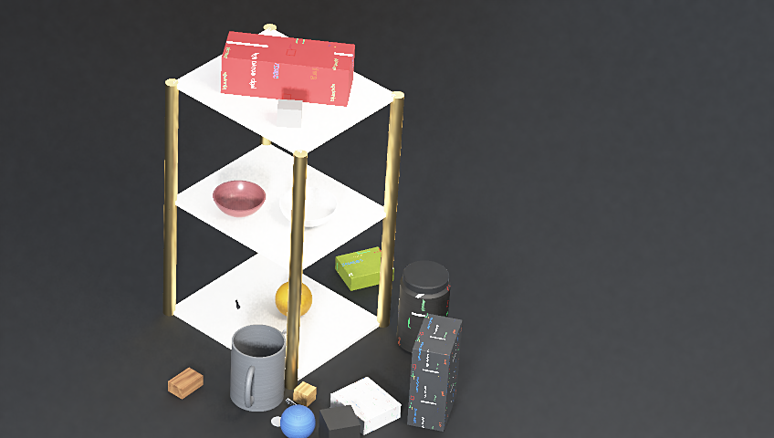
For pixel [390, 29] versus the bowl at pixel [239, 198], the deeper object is pixel [390, 29].
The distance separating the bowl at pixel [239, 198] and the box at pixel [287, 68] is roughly 0.3 m.
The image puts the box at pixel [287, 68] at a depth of 4.9 m.
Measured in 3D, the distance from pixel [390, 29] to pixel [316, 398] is 1.1 m.
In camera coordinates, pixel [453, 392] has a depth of 5.1 m.
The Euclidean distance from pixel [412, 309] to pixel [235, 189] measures 0.4 m.
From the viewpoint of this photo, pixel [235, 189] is 5.1 m away.
